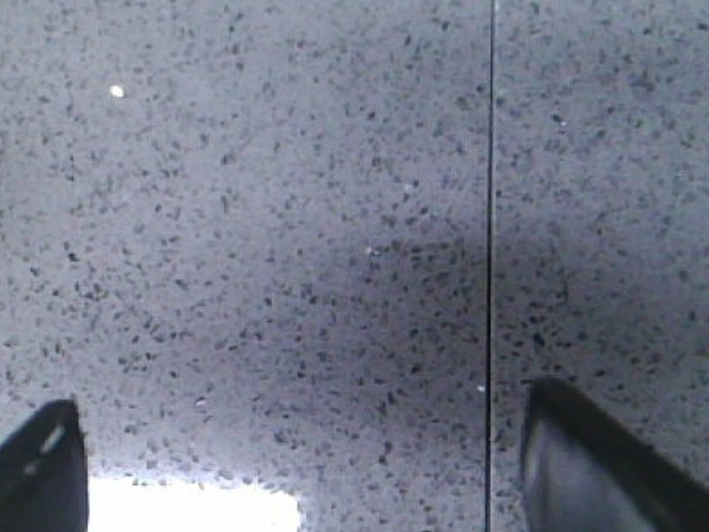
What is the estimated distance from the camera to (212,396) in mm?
249

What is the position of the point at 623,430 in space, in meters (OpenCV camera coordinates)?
(0.030, 0.018, 0.103)

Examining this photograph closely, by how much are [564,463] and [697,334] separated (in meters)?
0.169

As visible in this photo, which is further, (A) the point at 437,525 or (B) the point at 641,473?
(A) the point at 437,525

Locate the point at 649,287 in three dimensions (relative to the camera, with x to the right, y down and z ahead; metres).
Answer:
(0.082, 0.006, 0.255)

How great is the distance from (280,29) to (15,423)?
136 millimetres

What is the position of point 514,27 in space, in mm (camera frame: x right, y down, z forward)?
(47, -70, 260)

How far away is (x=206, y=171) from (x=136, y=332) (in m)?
0.050

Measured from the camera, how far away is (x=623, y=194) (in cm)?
25.7

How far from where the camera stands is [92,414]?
0.247 m

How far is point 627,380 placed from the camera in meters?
0.253

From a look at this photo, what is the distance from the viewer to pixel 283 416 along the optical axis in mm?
249

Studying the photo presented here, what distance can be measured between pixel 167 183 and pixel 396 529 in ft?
0.381

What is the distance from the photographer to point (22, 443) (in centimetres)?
9.9

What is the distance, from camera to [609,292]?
0.836 ft

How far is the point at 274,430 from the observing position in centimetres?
24.9

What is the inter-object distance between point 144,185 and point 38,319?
0.160 feet

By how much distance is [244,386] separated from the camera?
0.818ft

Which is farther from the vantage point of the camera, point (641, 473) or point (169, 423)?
point (169, 423)

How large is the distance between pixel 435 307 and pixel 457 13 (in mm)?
86

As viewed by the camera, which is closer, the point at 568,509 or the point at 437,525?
the point at 568,509
